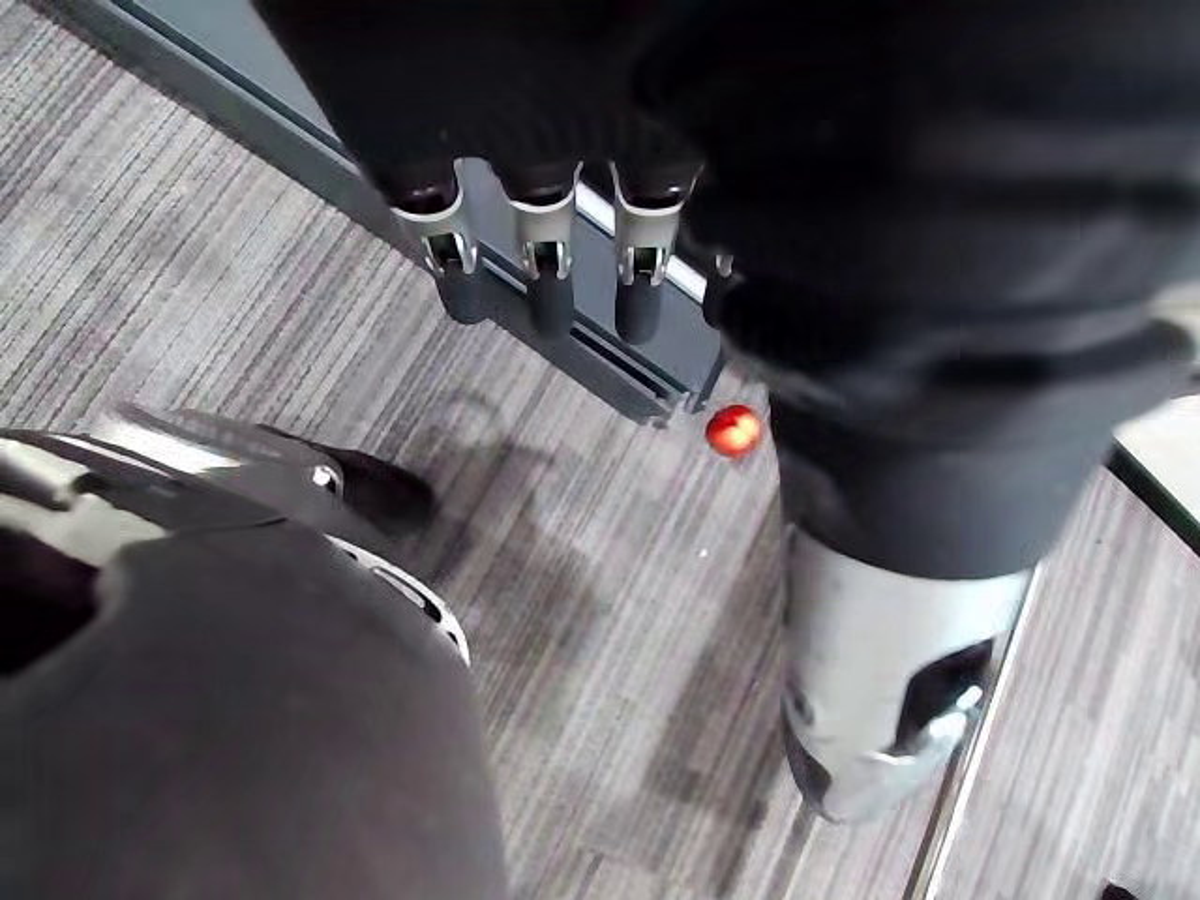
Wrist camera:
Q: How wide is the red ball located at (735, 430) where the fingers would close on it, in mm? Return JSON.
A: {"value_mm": 58}
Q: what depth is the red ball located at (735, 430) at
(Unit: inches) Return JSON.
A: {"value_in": 25}
